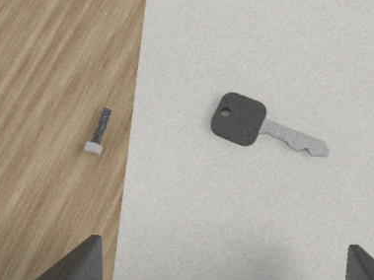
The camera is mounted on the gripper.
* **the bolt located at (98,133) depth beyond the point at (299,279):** 2.3 centimeters
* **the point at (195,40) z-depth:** 18.1 centimeters
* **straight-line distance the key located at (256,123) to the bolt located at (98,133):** 6.2 centimeters
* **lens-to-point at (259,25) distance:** 18.1 centimeters
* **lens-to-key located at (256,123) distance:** 16.0 centimeters
